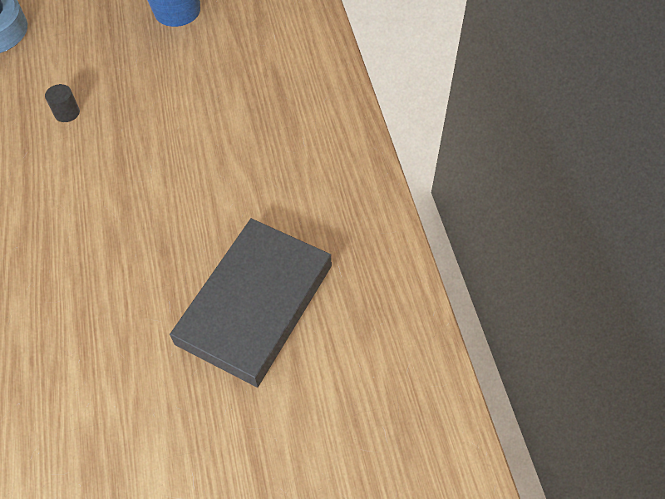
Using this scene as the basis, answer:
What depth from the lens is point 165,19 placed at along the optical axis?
88.5 centimetres

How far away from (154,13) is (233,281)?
1.313ft

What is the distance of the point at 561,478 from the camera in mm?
1361

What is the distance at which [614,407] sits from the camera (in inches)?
42.71

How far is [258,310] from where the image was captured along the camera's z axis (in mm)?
665

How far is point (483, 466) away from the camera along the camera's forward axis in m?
0.617

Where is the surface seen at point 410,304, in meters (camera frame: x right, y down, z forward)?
(0.074, 0.053, 0.696)

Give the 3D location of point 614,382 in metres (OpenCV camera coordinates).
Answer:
(0.413, 0.194, 1.068)

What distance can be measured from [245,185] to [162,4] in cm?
26.3

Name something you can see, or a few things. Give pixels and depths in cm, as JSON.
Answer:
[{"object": "cap", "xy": [62, 103], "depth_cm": 79.2}]

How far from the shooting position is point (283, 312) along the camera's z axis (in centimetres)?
66.4

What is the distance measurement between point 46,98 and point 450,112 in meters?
0.967

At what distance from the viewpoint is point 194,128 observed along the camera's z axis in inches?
31.91

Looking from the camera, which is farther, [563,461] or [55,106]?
[563,461]

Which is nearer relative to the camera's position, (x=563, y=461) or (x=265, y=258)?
(x=265, y=258)

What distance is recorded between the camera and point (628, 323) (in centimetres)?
99.1

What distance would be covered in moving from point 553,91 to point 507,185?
0.926 ft

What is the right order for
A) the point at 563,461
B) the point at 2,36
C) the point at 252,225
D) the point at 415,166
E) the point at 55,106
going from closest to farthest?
the point at 252,225 < the point at 55,106 < the point at 2,36 < the point at 563,461 < the point at 415,166
